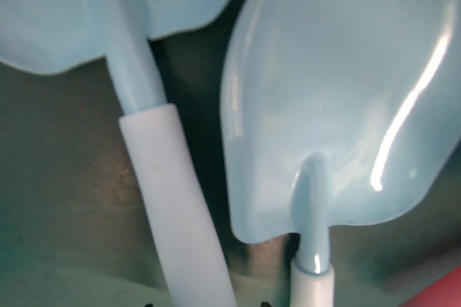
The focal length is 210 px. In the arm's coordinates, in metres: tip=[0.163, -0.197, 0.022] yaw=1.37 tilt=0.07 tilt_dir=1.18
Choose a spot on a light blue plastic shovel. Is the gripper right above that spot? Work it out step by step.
Light blue plastic shovel: pixel (46, 29)
Spot straight below the gripper: (206, 276)
Error right in the image ≈ -0.042 m
Error up in the image ≈ 0.098 m
Image right, in the arm's axes = (cos(yaw), sin(yaw)) = (cos(1.37), sin(1.37)) = (0.199, 0.980)
Image up, in the arm's axes = (-sin(yaw), cos(yaw)) = (-0.980, 0.199)
Move = error right × image right + error up × image up = -0.042 × (0.199, 0.980) + 0.098 × (-0.980, 0.199) = (-0.104, -0.022) m
New position = tip + move = (0.163, -0.197) + (-0.104, -0.022) = (0.059, -0.219) m
Distance to move = √((-0.104)² + (-0.022)²) = 0.106 m
Lined up (within 0.02 m)? 0.106 ≥ 0.02, so no
